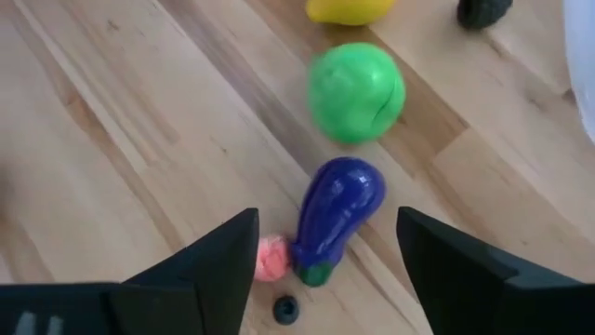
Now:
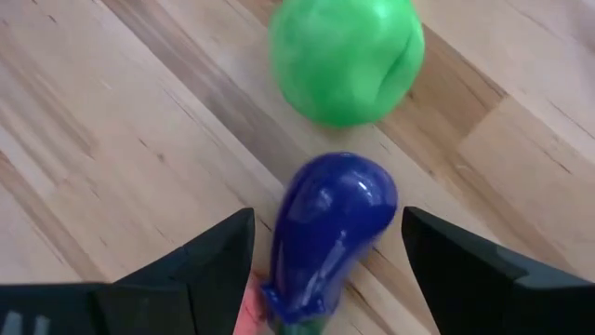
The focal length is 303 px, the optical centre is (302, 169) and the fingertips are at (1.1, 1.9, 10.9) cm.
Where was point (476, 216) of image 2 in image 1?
[441, 208]
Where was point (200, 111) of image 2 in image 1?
[254, 120]
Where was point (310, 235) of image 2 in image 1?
[325, 212]
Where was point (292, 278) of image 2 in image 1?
[311, 240]
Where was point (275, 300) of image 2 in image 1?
[300, 251]
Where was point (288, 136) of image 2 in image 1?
[314, 142]
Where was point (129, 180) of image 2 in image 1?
[201, 165]
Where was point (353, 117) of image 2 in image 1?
[356, 138]
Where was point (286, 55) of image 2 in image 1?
[316, 96]
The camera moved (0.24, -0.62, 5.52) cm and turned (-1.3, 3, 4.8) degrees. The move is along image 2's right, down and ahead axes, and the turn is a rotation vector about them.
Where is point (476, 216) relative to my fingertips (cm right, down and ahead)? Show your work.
In image 1: (441, 208)
Lens distortion: small
With the camera's turn undone = (441, 208) rotated by (1.3, -3, -4.8) degrees = (424, 189)
Parallax in x = 424 − 476 = -52 px
Pixels from centre = 424 − 302 = 122 px
Depth = (focal length × move right − pixels from centre × move ahead) ÷ parallax = (303 × 0.24 − 122 × 5.52) ÷ (-52) = (72.72 − 673.44) ÷ (-52) = -600.72 ÷ (-52) = 11.6 cm
Right of the camera = (x − centre x) × depth ÷ focal length = (476 − 302) × 11.6 ÷ 303 = 6.7 cm
Down from the camera = (y − centre y) × depth ÷ focal length = (216 − 169) × 11.6 ÷ 303 = 1.8 cm
Offset = (right, down, depth) − fingertips = (6.7, 1.8, 11.6) − (1.1, 1.9, 10.9) = (5.6, -0.1, 0.7) cm
Would closing now pinch that exact spot? no
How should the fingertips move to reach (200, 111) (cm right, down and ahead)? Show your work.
In image 1: (254, 120)
Lens distortion: small
With the camera's turn undone = (254, 120) rotated by (1.3, -3, -4.8) degrees = (233, 117)
Parallax in x = 233 − 200 = 33 px
Pixels from centre = 233 − 302 = -69 px
Depth = (focal length × move right − pixels from centre × move ahead) ÷ parallax = (303 × 0.24 − (-69) × 5.52) ÷ 33 = (72.72 − (-380.88)) ÷ 33 = 453.6 ÷ 33 = 13.7 cm
Right of the camera = (x − centre x) × depth ÷ focal length = (200 − 302) × 13.7 ÷ 303 = -4.6 cm
Down from the camera = (y − centre y) × depth ÷ focal length = (111 − 169) × 13.7 ÷ 303 = -2.6 cm
Offset = (right, down, depth) − fingertips = (-4.6, -2.6, 13.7) − (1.1, 1.9, 10.9) = (-5.7, -4.5, 2.8) cm
Would closing now pinch that exact spot? no
